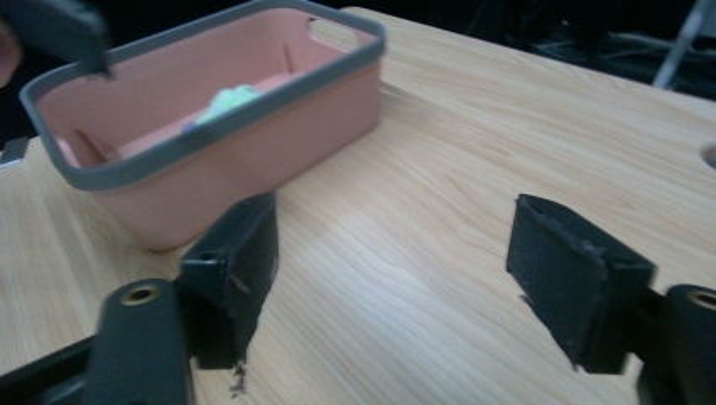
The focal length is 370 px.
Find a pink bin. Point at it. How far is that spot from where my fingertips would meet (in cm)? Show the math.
Where the fingertips would meet: pixel (386, 223), depth ≈ 11.2 cm
Pink bin: pixel (164, 174), depth ≈ 23.4 cm
Ahead = object depth − fingertip depth = 23.4 − 11.2 = 12.2 cm
Right of the fingertips ≈ -13.2 cm
Down from the fingertips ≈ -2.4 cm
Distance = √(ahead² + right² + down²) = √(12.2² + (-13.2)² + (-2.4)²) = 18.1 cm
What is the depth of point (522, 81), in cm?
40.7
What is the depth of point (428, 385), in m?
0.197
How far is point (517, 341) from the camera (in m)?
0.209
